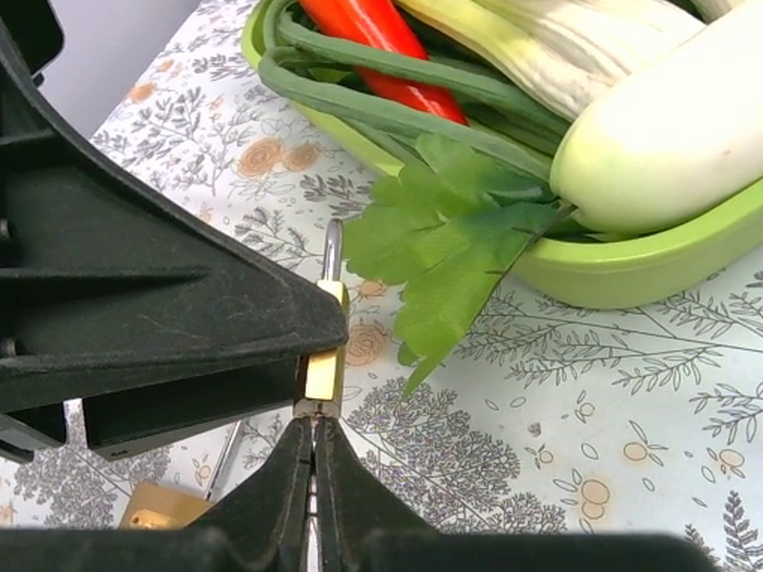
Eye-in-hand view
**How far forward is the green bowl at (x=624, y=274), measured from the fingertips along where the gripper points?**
8.6 cm

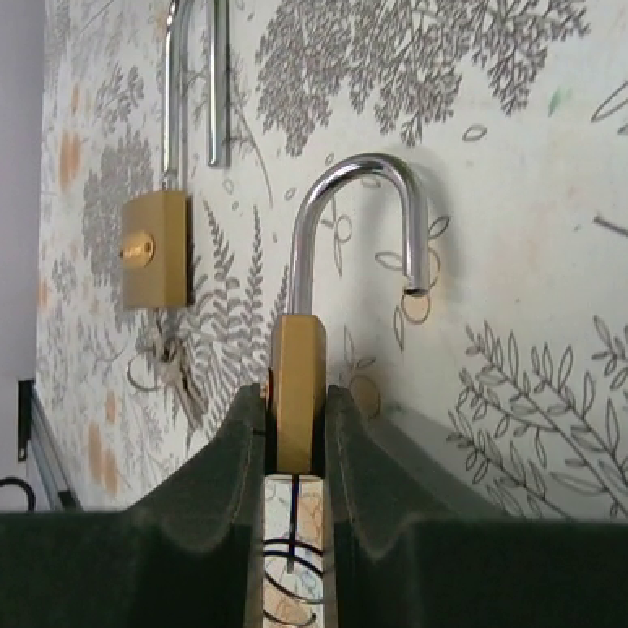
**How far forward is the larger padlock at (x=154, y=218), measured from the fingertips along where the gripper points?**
10.6 cm

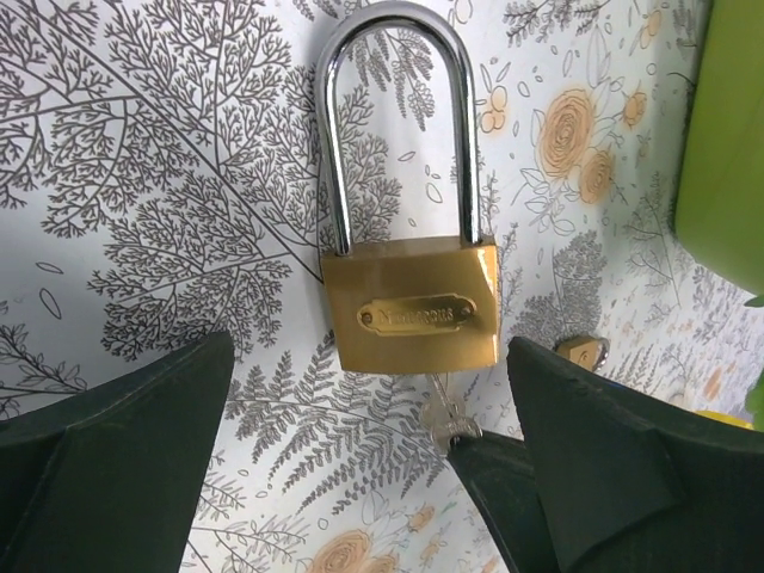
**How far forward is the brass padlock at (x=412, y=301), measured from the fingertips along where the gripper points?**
1.2 cm

